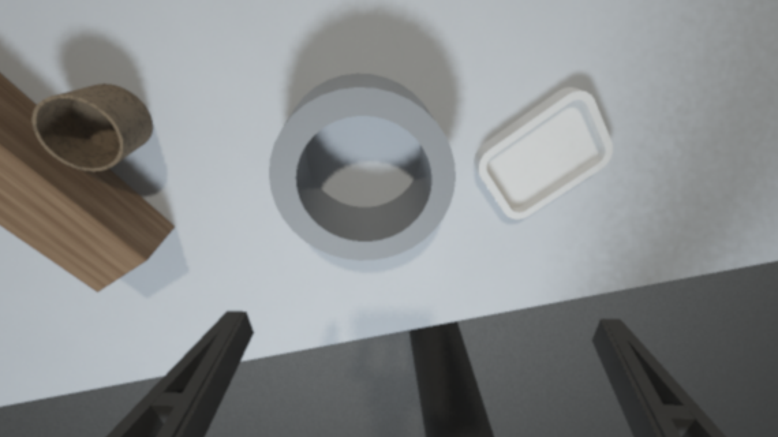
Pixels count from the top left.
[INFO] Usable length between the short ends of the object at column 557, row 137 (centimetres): 8
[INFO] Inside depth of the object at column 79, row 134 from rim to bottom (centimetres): 3
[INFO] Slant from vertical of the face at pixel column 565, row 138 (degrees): 90
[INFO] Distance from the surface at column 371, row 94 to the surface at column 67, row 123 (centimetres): 17
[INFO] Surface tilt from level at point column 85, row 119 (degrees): 0
